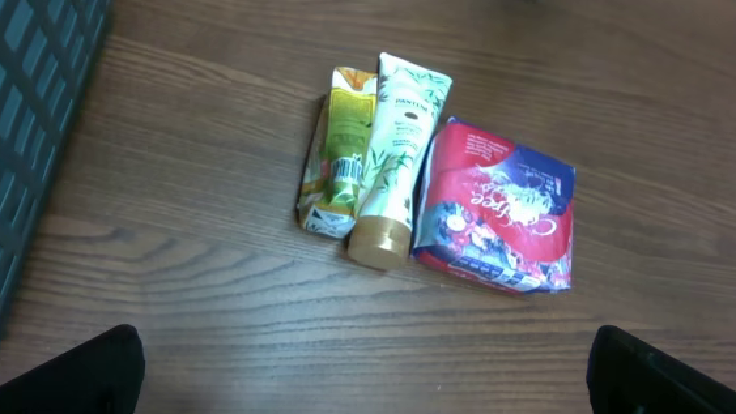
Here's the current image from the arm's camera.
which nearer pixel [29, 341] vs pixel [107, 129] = Pixel [29, 341].
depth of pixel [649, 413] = 3 inches.
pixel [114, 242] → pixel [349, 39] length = 11 inches.
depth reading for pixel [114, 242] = 12 inches.
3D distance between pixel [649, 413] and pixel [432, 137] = 14 inches.
